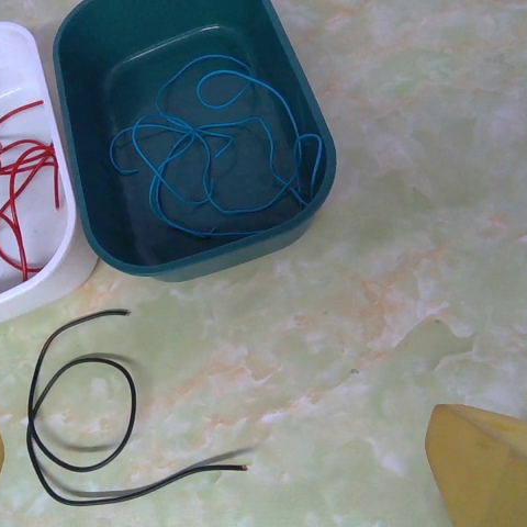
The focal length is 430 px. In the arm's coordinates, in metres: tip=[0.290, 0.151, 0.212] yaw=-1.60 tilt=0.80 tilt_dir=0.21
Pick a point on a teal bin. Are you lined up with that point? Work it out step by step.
Teal bin: at (118, 48)
Spot straight below the gripper: (286, 417)
Error right in the picture ~ -0.116 m
Error up in the picture ~ 0.306 m
Picture right, in the arm's axes = (cos(yaw), sin(yaw)) = (cos(-1.60), sin(-1.60)) = (-0.029, -1.000)
Picture up, in the arm's axes = (-sin(yaw), cos(yaw)) = (1.000, -0.029)
Move = error right * picture right + error up * picture up = -0.116 * (-0.029, -1.000) + 0.306 * (1.000, -0.029) = (0.309, 0.107) m
Target = tip + move = (0.290, 0.151) + (0.309, 0.107) = (0.599, 0.258) m
Length of the move = sqrt(0.309**2 + 0.107**2) = 0.327 m
Lined up (within 0.02 m)? 0.327 >= 0.02, so no
